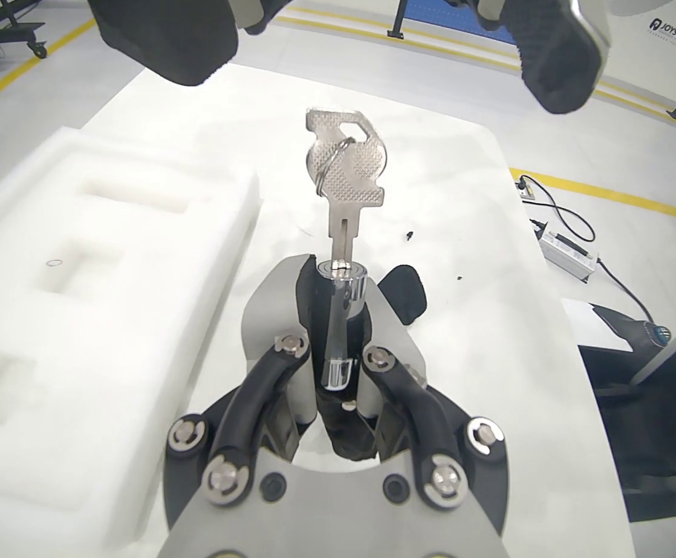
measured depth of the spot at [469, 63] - 235 centimeters.
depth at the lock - 11 centimeters.
